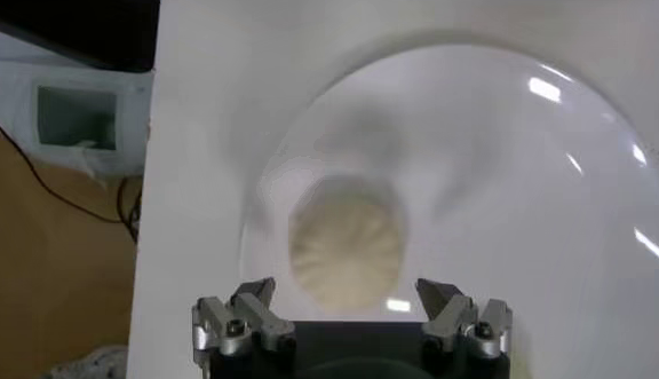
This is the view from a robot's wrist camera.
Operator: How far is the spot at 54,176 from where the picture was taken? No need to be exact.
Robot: 104 centimetres
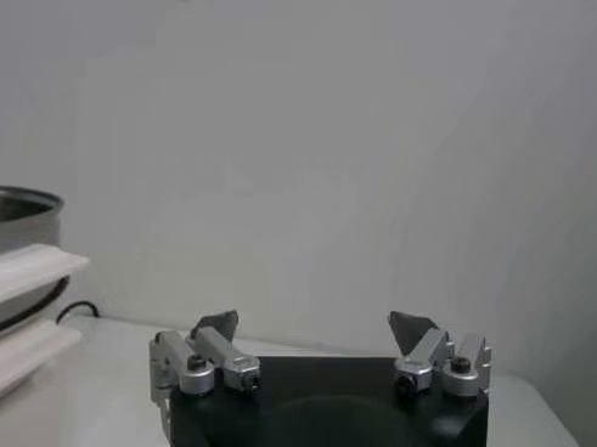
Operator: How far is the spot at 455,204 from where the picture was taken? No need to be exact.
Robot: 50 centimetres
